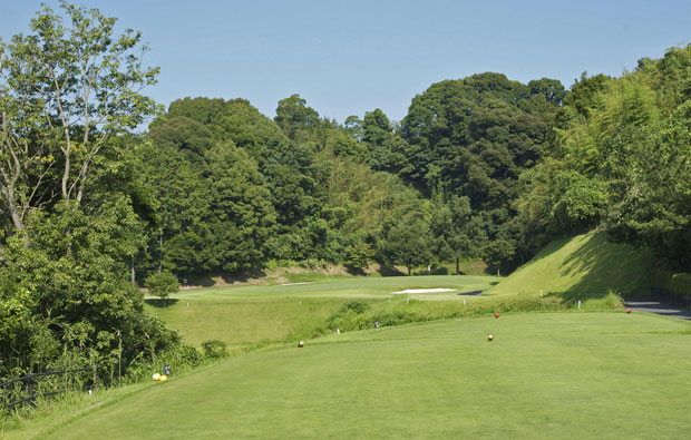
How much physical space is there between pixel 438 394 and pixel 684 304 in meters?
21.9

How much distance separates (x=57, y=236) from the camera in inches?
891

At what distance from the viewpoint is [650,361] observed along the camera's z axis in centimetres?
1154

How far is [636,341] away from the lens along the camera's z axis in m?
14.7

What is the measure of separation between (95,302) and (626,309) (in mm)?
20246

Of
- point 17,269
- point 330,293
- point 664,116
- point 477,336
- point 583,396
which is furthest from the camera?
point 330,293

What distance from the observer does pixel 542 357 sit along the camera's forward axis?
12852mm

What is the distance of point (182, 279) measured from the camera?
76.9m

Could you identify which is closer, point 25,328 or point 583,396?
point 583,396

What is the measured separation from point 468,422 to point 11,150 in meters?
21.7

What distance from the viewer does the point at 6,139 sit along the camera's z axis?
23.8 metres

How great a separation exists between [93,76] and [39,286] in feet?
34.1

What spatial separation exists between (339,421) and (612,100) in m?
46.8

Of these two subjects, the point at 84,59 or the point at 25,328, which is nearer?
the point at 25,328

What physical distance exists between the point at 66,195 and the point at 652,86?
54047 mm

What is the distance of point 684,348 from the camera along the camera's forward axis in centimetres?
1323

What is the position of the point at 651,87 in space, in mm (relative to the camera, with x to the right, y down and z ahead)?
(28778, -12476, 59688)

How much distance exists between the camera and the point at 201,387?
12.1m

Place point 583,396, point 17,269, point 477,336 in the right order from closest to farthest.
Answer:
point 583,396 → point 477,336 → point 17,269

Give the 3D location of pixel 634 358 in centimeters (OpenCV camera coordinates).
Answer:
(548, 262, 1202)

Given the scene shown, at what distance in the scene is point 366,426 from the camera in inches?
311

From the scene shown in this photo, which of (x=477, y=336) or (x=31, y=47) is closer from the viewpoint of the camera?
(x=477, y=336)

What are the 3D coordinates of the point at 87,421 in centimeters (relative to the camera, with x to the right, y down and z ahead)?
(-396, 310, 974)
